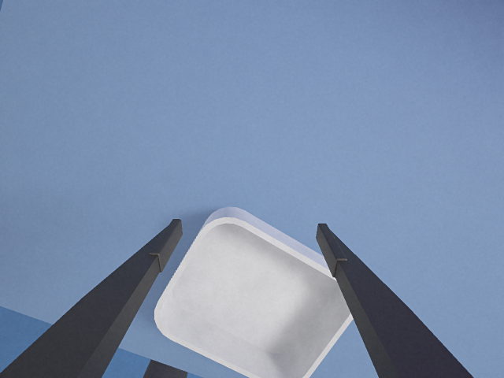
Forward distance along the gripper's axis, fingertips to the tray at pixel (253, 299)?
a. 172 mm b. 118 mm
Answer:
b
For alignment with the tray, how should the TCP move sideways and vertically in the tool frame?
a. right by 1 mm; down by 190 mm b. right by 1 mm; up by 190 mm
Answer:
a
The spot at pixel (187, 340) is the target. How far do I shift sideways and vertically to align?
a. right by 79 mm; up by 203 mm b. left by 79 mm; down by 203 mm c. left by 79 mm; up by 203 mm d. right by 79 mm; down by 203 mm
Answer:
b
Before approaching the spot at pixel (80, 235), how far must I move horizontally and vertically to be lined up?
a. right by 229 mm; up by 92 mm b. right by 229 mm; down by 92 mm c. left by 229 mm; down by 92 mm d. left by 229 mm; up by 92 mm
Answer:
c
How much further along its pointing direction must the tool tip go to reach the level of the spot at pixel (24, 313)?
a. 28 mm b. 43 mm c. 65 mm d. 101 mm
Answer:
d
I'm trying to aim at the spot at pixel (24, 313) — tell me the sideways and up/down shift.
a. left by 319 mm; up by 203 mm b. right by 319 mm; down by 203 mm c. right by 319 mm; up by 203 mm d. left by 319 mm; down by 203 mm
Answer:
d
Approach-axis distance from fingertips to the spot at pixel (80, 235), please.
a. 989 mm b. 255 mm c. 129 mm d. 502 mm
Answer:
c
